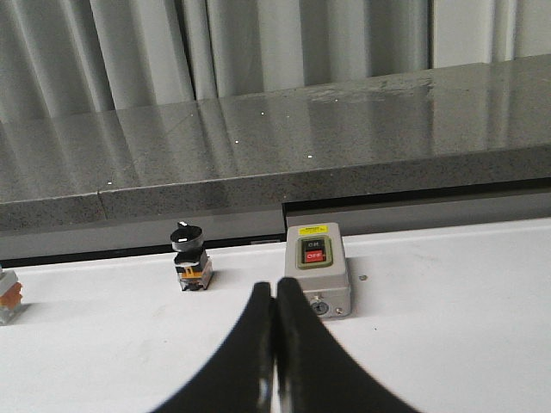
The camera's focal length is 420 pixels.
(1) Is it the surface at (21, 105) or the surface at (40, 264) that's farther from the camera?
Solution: The surface at (21, 105).
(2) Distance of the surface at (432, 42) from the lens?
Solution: Approx. 1.028 m.
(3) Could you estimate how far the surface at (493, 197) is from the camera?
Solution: Approx. 0.504 m.
